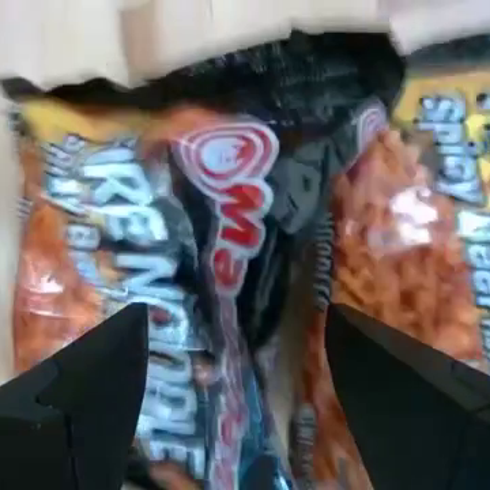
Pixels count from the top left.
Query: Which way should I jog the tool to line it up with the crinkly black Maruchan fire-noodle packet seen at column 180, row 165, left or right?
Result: Left
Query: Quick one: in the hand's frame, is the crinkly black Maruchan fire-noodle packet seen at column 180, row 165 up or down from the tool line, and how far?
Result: Up 34 mm
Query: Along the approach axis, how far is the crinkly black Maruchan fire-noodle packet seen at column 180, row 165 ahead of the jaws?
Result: 1 inch
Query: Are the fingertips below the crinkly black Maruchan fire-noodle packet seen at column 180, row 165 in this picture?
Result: Yes
